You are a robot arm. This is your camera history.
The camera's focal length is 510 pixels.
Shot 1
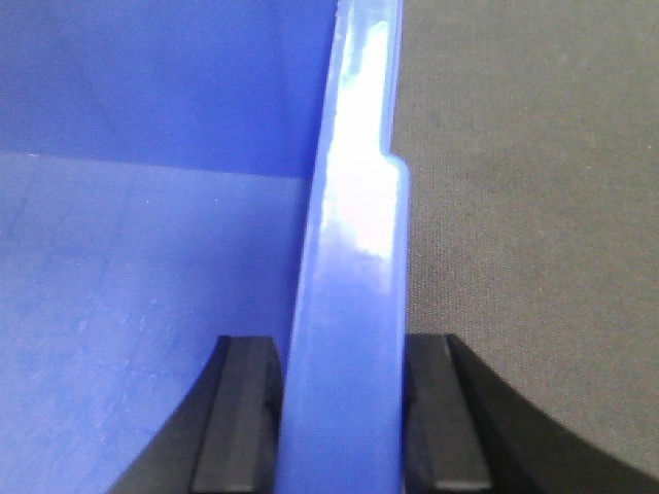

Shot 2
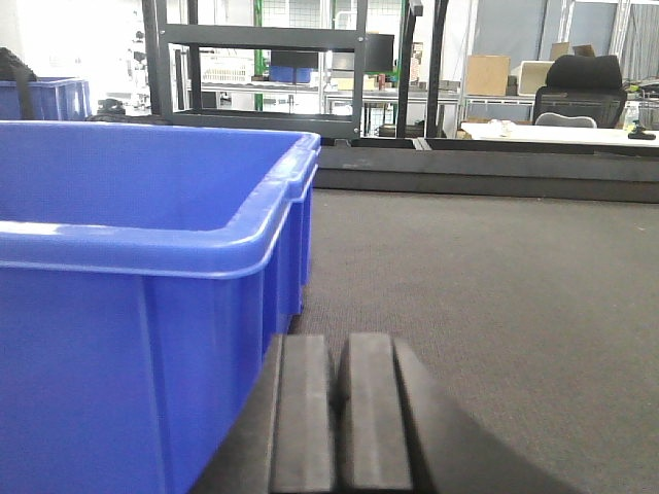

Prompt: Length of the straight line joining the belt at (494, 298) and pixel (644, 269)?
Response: 23.2 cm

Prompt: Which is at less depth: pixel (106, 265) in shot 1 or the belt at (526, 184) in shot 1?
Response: Pixel (106, 265) in shot 1 is nearer the lens.

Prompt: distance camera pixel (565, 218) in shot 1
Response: It's roughly 36.5 cm from the lens.

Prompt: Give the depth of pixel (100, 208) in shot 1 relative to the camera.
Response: 31.3 cm.

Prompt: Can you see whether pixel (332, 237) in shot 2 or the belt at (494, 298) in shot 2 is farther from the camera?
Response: Pixel (332, 237) in shot 2 is the more distant one.

